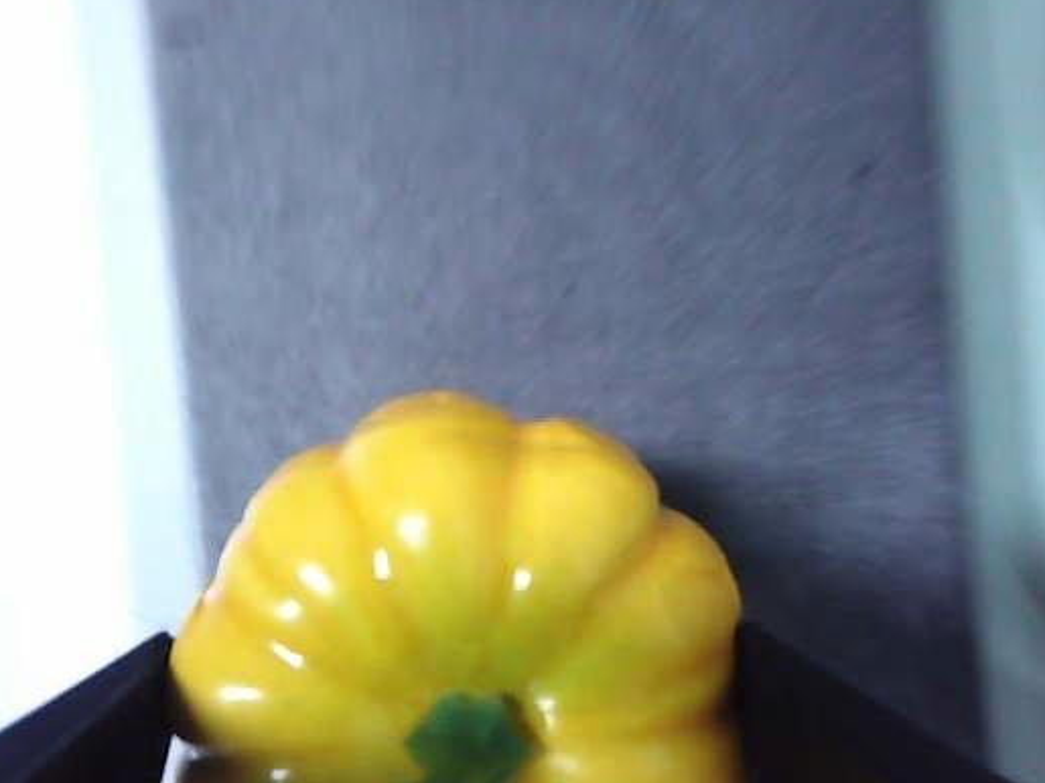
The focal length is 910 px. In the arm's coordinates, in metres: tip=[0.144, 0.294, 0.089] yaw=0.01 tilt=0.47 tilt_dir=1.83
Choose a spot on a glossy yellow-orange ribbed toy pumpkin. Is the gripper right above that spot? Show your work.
Glossy yellow-orange ribbed toy pumpkin: at (467, 737)
Where the gripper would land: (459, 660)
Offset right in the picture ≈ 0.002 m
Offset up in the picture ≈ -0.006 m
Picture right, in the arm's axes = (cos(yaw), sin(yaw)) = (cos(0.01), sin(0.01)) = (1.000, 0.010)
Picture up, in the arm's axes = (-sin(yaw), cos(yaw)) = (-0.010, 1.000)
Move = offset right · picture right + offset up · picture up = 0.002 · (1.000, 0.010) + (-0.006) · (-0.010, 1.000) = (0.002, -0.006) m
New position = tip + move = (0.144, 0.294) + (0.002, -0.006) = (0.146, 0.288) m
Distance to move = √(0.002² + (-0.006)²) = 0.006 m
Lined up (within 0.02 m)? 0.006 < 0.02, so yes
